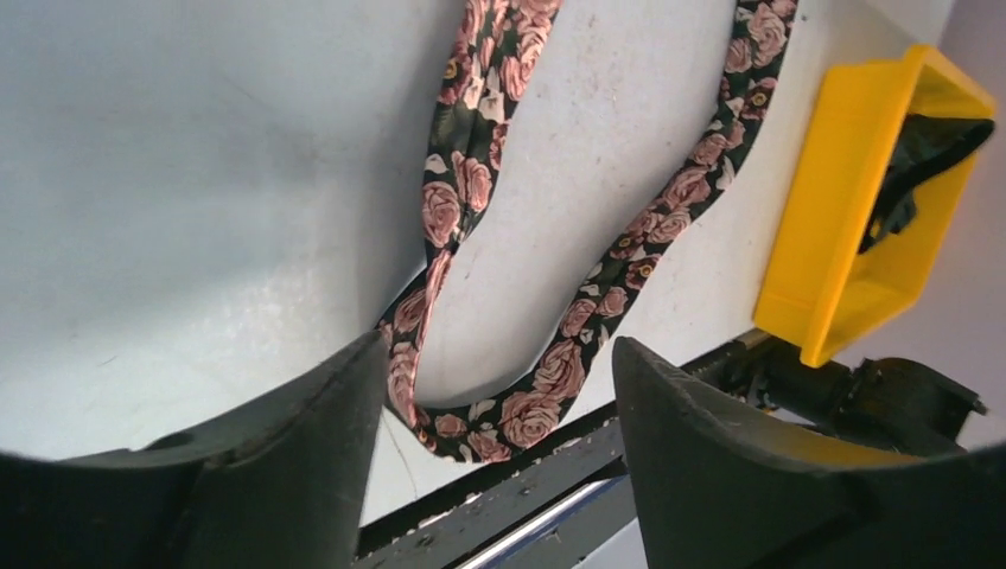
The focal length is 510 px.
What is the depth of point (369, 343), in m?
0.13
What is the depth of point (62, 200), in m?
0.12
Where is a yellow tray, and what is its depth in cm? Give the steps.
Position in the image: (836, 291)
Edges: (803, 362), (929, 47)
Size in the image = √((929 − 803)² + (362 − 47)²) = 339 px
True size ≈ 24.1 cm
Depth = focal length × true size ÷ size in the image = 510 × 24.1 ÷ 339 = 36.3 cm
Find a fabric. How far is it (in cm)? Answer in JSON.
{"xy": [483, 432], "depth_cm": 23.1}
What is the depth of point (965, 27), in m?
0.57
